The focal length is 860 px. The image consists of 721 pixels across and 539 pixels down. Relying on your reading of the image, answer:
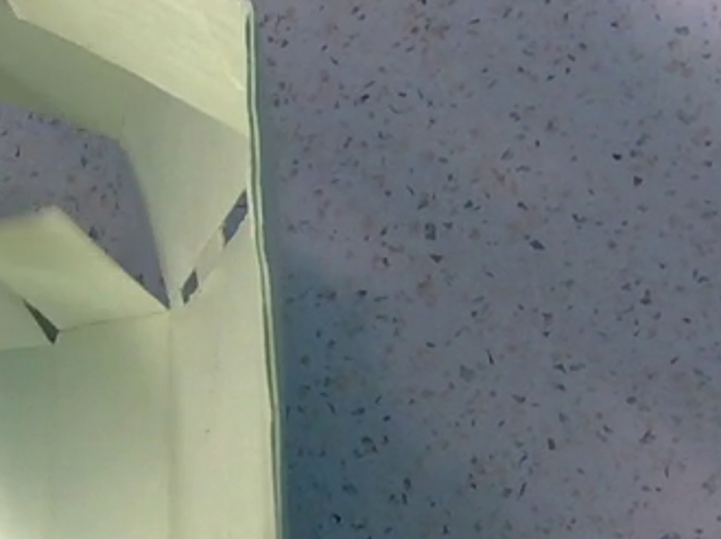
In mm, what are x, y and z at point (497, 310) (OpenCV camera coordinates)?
(36, 11, 232)

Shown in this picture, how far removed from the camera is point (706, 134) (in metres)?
0.240

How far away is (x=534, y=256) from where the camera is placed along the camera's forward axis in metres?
0.235

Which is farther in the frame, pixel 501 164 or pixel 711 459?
pixel 501 164

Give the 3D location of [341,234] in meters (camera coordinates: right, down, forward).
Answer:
(-0.006, -0.009, 0.242)

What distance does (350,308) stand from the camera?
23.6 cm

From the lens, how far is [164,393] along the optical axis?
228 mm

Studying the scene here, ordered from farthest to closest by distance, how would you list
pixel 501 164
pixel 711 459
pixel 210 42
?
pixel 501 164
pixel 711 459
pixel 210 42

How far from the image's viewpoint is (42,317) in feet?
0.764

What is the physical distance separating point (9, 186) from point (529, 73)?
0.157 meters

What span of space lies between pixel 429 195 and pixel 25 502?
14.1 cm

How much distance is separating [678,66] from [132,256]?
6.30 inches

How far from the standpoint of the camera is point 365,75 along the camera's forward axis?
25.4 centimetres

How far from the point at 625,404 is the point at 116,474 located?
135 mm

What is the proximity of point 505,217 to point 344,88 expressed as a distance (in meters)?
0.060

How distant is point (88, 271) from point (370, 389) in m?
0.081

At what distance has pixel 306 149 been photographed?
0.250 meters

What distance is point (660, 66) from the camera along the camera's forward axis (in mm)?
246

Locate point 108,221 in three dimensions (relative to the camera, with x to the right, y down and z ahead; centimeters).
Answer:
(-7.5, -1.4, 25.0)

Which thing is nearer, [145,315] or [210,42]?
[210,42]

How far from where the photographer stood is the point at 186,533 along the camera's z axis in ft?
0.702

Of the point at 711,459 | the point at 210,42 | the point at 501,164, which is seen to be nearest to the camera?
the point at 210,42
